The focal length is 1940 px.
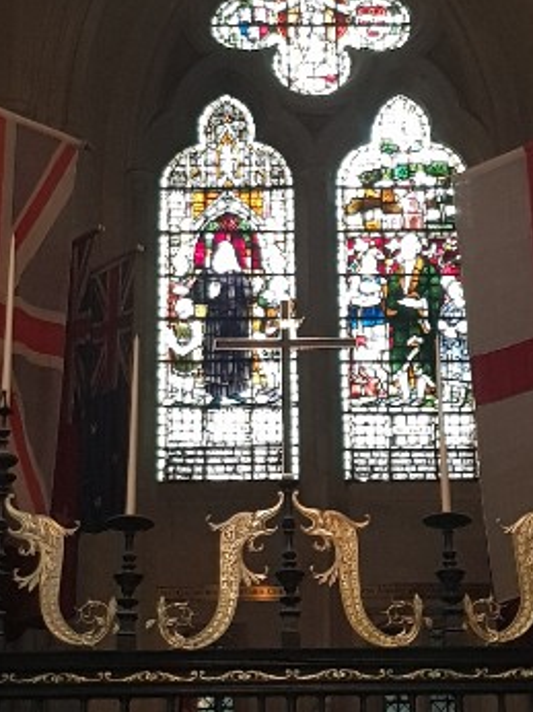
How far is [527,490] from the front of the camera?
391 inches

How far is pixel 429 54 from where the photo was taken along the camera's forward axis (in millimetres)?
17205

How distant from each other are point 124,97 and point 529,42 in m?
3.47

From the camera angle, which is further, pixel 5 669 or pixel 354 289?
pixel 354 289

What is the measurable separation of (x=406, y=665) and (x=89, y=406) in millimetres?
6746

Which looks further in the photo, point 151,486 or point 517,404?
point 151,486

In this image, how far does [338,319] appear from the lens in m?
16.1

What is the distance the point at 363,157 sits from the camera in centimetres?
1690

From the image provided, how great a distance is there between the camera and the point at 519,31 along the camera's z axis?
1661cm

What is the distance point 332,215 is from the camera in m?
16.6

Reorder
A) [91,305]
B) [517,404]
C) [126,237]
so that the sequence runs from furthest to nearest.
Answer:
[126,237], [91,305], [517,404]

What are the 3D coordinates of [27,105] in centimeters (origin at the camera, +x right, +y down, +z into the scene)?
(-190, -199, 1542)

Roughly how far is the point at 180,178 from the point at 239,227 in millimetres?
719

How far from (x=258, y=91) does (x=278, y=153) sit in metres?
0.61

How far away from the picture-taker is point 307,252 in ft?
53.5

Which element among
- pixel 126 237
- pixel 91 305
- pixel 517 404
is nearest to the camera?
pixel 517 404

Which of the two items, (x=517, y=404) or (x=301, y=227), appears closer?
(x=517, y=404)

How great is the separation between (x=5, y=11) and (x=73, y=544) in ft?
16.3

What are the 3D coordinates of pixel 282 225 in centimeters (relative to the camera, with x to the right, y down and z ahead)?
(14, -111, 1654)

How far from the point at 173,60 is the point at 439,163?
2521 mm

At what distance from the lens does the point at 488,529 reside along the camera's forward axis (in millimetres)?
10074

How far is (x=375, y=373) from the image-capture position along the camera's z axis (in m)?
16.0

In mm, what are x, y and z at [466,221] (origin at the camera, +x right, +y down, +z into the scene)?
(979, -661, 9533)
